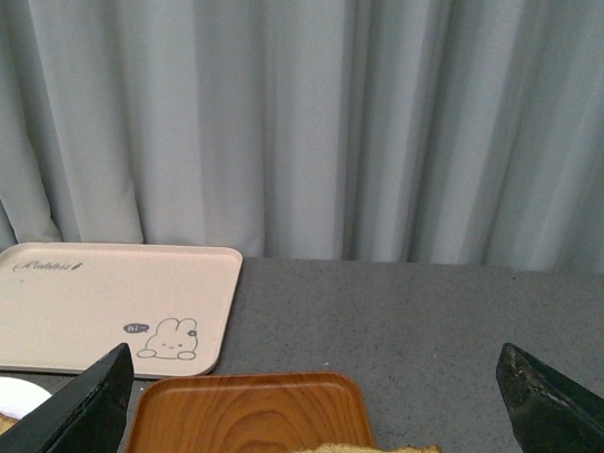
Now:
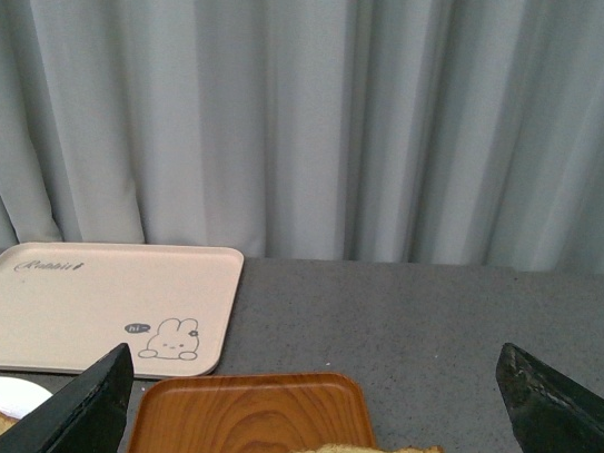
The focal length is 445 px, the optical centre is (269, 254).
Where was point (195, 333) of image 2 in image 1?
[193, 333]
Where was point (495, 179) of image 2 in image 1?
[493, 179]
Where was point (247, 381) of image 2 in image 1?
[246, 380]
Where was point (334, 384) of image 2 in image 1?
[332, 384]
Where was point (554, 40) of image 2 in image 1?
[552, 40]
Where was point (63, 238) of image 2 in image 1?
[62, 238]
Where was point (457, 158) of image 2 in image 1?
[455, 158]
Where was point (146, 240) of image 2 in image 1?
[144, 240]
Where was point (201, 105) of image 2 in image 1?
[200, 105]
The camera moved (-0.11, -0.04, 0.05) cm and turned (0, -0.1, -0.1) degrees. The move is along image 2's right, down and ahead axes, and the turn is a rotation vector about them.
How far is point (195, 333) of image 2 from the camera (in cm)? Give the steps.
In image 1: (193, 333)
Lens distortion: small
Without the rotation = (193, 333) rotated by (0, 0.1, 0.1) degrees = (194, 333)
Disparity in x = 194 - 195 = -1 px, too small to triangulate
Depth: about 53.6 cm
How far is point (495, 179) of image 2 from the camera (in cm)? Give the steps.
In image 1: (493, 179)
Lens distortion: small
Without the rotation = (493, 179) rotated by (0, 0.1, 0.1) degrees = (494, 179)
Disparity in x = 494 - 495 = -1 px, too small to triangulate
Depth: about 62.1 cm
